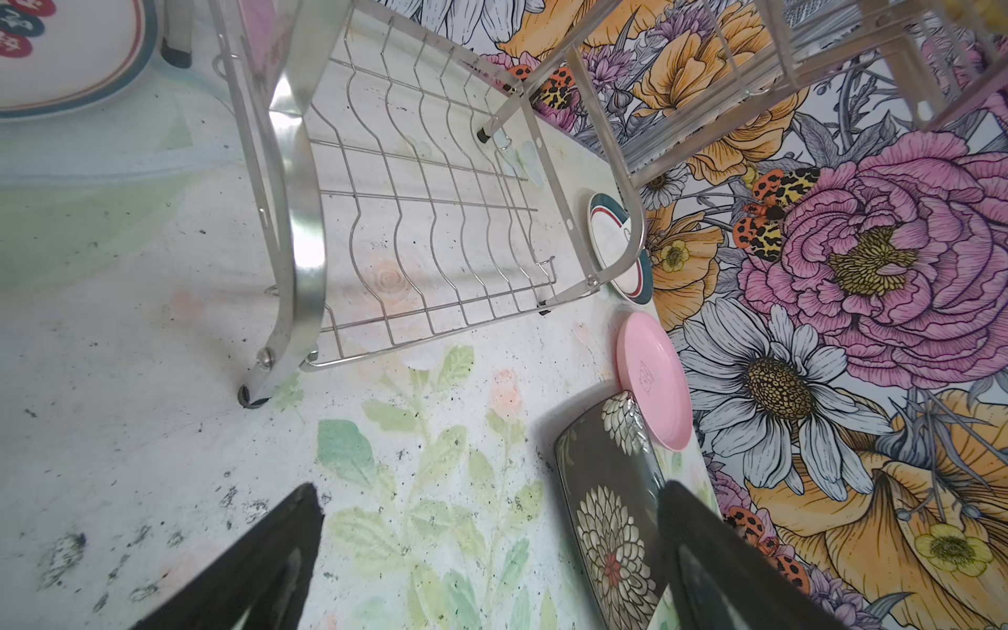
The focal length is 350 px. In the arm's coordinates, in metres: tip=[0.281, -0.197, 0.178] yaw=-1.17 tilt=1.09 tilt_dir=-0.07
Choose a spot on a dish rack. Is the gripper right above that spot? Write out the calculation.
Dish rack: at (383, 123)
Where the gripper would land: (304, 493)
Offset right in the picture: about 0.009 m
Offset up in the picture: about 0.308 m
Picture right, in the arm's axes = (cos(yaw), sin(yaw)) = (cos(-1.17), sin(-1.17)) = (0.390, -0.921)
Picture up, in the arm's axes = (-sin(yaw), cos(yaw)) = (0.921, 0.390)
Move = offset right * picture right + offset up * picture up = 0.009 * (0.390, -0.921) + 0.308 * (0.921, 0.390) = (0.287, 0.112) m
Target = tip + move = (0.281, -0.197) + (0.287, 0.112) = (0.568, -0.085) m
Length of the move = sqrt(0.287^2 + 0.112^2) = 0.308 m
Lined up (within 0.02 m)? 0.308 >= 0.02, so no
